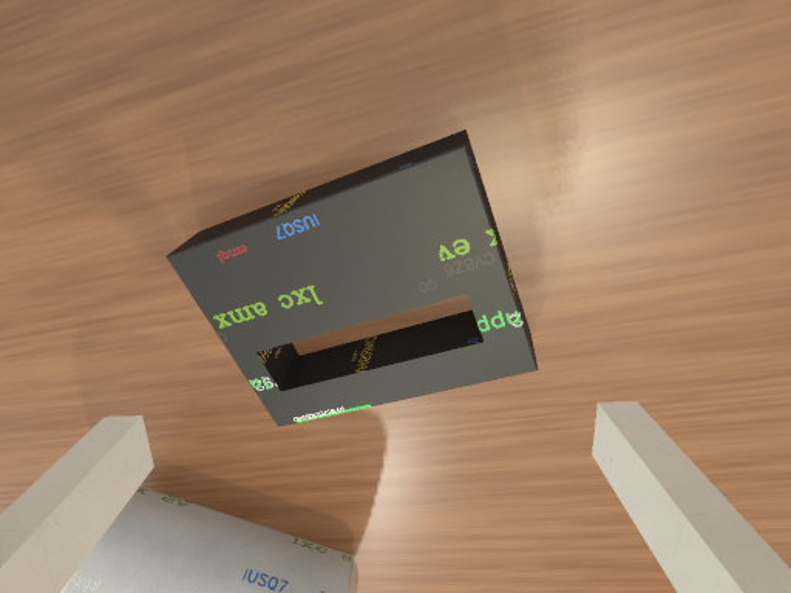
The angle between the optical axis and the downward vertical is 30°.
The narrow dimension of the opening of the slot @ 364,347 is 1.7 centimeters.
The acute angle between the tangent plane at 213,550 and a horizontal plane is 81°.
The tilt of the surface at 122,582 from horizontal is 68°.
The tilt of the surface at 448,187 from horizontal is 0°.
